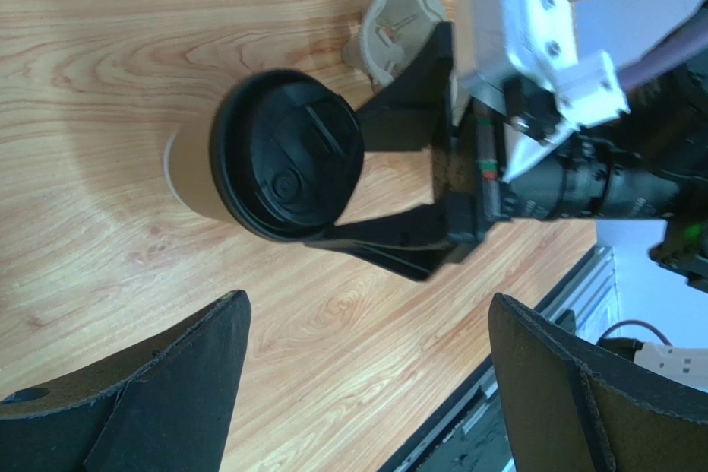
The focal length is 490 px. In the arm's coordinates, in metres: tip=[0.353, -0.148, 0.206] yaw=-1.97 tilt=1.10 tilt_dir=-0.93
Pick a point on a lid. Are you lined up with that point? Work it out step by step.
Lid: pixel (285, 141)
Going straight down, the gripper lands at: (131, 274)
Error right in the picture ≈ 0.033 m
Error up in the picture ≈ 0.067 m
Picture right, in the arm's axes = (cos(yaw), sin(yaw)) = (cos(-1.97), sin(-1.97)) = (-0.389, -0.921)
Picture up, in the arm's axes = (-sin(yaw), cos(yaw)) = (0.921, -0.389)
Move = error right × picture right + error up × picture up = 0.033 × (-0.389, -0.921) + 0.067 × (0.921, -0.389) = (0.049, -0.056) m
Target = tip + move = (0.353, -0.148) + (0.049, -0.056) = (0.402, -0.204) m
Distance to move = √(0.049² + (-0.056)²) = 0.074 m
Lined up (within 0.02 m)? 0.074 ≥ 0.02, so no
